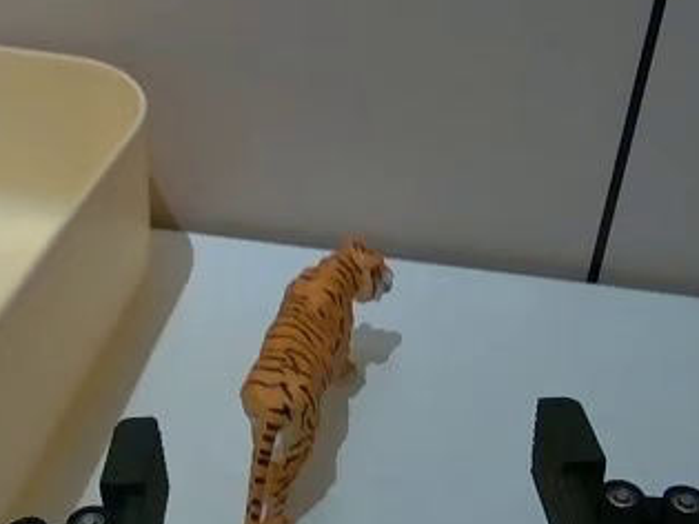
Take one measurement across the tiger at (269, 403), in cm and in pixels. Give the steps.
Actual size ~ 2.6 cm
Edges: (239, 391), (318, 423)
Apparent size = sqrt((318 - 239)**2 + (423 - 391)**2) = 85 px
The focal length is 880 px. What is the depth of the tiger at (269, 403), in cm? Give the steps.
Depth = focal length * actual size / apparent size = 880 * 2.6 / 85 = 26.9 cm
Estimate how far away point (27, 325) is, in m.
0.258
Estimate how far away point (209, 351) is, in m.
0.350
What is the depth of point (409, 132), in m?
0.372
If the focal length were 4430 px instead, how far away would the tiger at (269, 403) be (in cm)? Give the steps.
Depth = focal length * actual size / apparent size = 4430 * 2.6 / 85 = 135.5 cm
